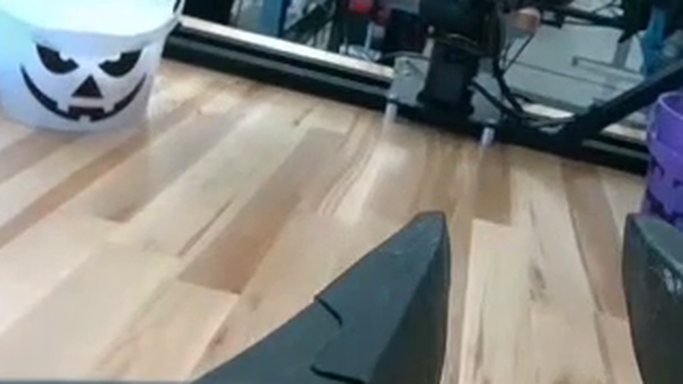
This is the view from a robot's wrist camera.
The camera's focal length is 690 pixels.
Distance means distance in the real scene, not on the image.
### If I drew a straight line from the spot at (159, 195) to the spot at (528, 109), how long would it be?
About 46.5cm apart.

### From the camera, how far is the spot at (634, 274)?
About 9.4cm from the camera.

### How far is the spot at (634, 274) away from the spot at (274, 195)?
About 46.4cm apart.

### How much more remote from the camera is the spot at (321, 265) than the spot at (421, 284)?
Approximately 39.1cm.

### Please tell me the depth of the spot at (274, 195) as seen from the camera.
The camera is 54.9cm from the spot at (274, 195).

### What's the z-distance of the spot at (528, 109) from the camera?
Depth: 81.1cm.

### Depth estimate for the spot at (159, 195), please.
Depth: 52.2cm.

